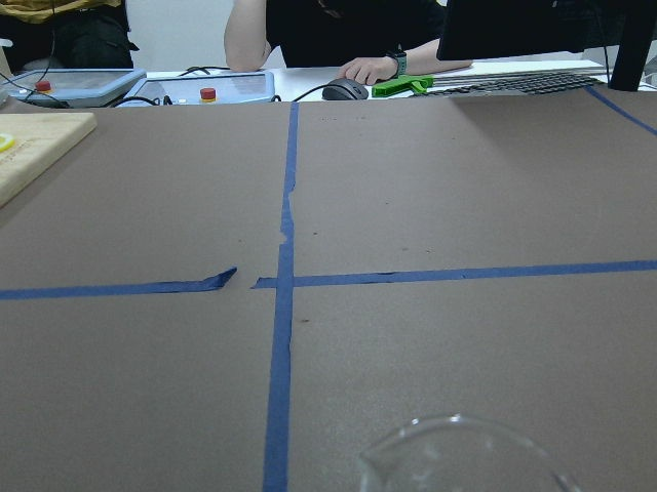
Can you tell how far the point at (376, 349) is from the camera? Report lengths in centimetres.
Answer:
25.2 centimetres
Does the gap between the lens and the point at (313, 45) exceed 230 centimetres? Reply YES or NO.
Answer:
NO
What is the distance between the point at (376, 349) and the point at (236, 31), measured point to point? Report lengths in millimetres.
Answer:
1110 millimetres
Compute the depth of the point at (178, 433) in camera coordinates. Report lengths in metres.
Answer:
0.209 metres
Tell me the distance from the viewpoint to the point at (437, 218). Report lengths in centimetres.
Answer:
36.8 centimetres
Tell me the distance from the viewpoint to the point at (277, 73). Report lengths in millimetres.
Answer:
1220 millimetres
